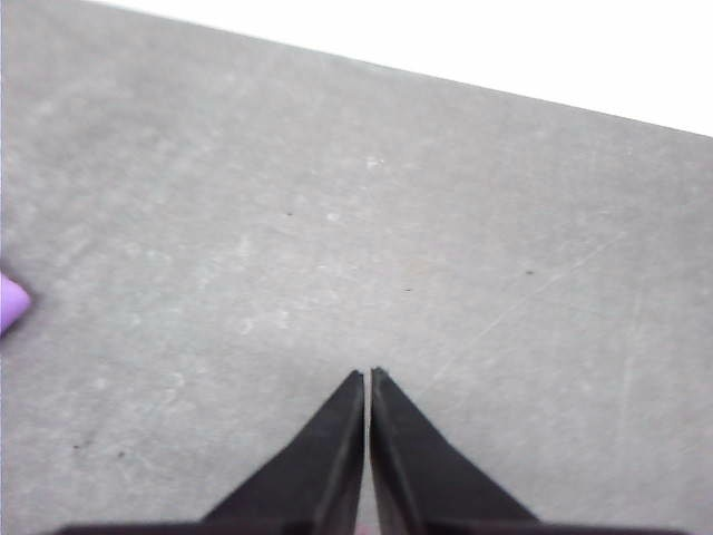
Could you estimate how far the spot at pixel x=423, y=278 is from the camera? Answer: 43.9 cm
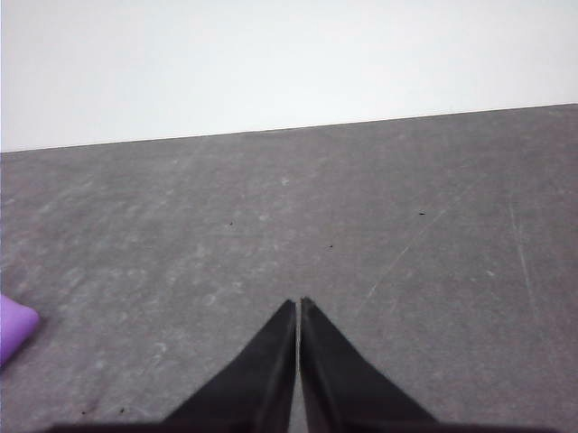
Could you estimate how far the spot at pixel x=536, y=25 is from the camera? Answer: 61.0 cm
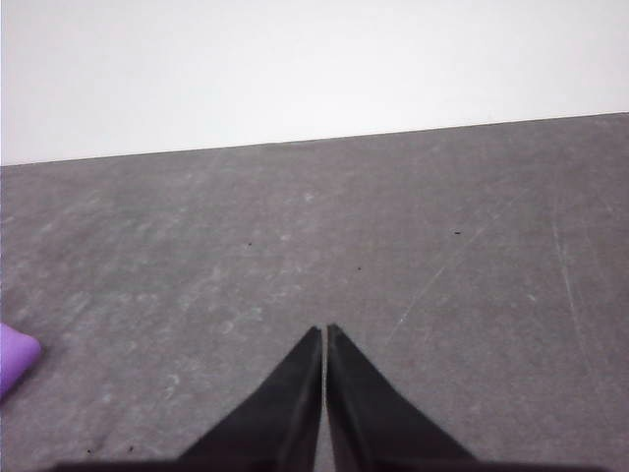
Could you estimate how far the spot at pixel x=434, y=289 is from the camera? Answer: 40.1 cm
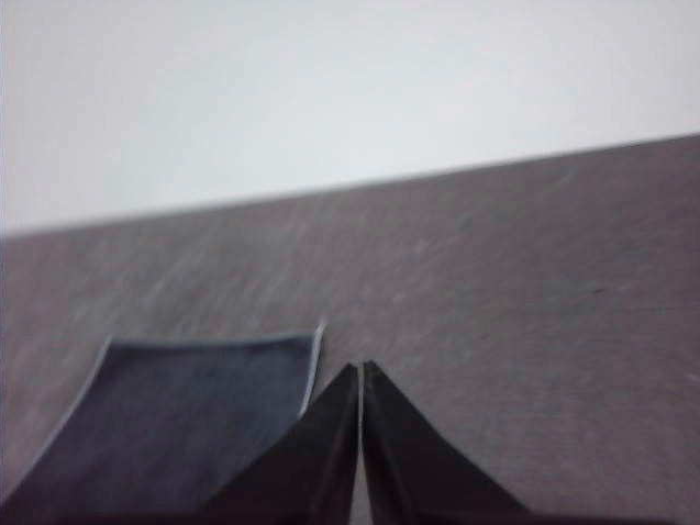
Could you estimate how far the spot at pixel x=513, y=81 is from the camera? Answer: 63.4 cm
